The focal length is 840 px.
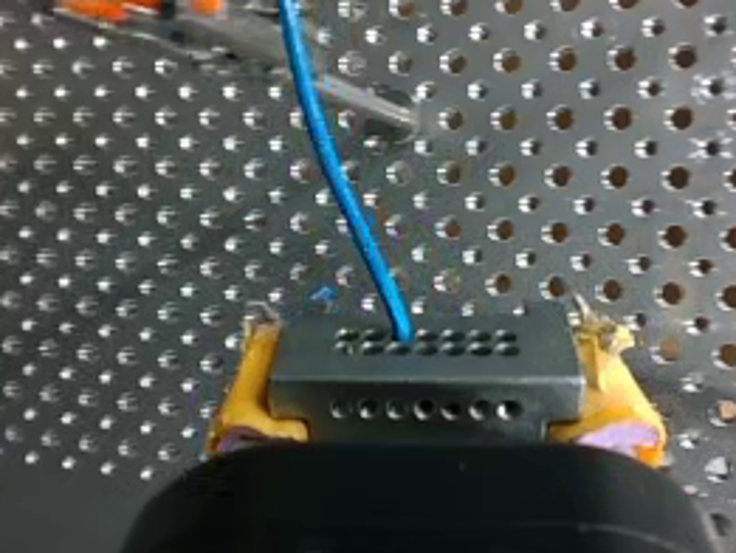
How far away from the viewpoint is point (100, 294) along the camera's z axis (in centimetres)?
36.9

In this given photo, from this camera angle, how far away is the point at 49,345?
38.2 centimetres

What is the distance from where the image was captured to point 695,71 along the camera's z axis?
0.280 metres

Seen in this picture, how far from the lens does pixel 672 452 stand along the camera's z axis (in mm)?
289

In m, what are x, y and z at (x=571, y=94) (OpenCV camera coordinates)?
(0.071, -0.064, 0.295)

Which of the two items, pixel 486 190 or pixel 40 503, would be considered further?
pixel 40 503

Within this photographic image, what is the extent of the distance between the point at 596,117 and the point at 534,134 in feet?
0.073

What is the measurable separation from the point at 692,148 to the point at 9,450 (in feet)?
1.040

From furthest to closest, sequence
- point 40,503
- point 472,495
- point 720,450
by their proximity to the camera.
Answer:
point 40,503
point 720,450
point 472,495

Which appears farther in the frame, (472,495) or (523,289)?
(523,289)

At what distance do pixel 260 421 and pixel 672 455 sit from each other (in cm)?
21.6

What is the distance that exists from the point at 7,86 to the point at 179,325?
0.422ft

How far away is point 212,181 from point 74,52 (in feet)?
0.271

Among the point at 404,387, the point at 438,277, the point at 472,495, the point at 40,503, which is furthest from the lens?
the point at 40,503

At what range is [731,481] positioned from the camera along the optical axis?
28.3 centimetres

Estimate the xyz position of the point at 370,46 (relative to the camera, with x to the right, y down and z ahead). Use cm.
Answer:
(0.1, -8.6, 31.9)

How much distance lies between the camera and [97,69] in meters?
0.361

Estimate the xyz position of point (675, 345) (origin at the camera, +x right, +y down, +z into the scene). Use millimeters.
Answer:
(108, 24, 289)

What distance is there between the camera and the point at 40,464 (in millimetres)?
387

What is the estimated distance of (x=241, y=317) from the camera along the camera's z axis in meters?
0.346

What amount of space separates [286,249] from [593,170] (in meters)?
0.124

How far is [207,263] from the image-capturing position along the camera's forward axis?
0.351 m

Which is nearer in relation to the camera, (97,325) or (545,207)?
(545,207)
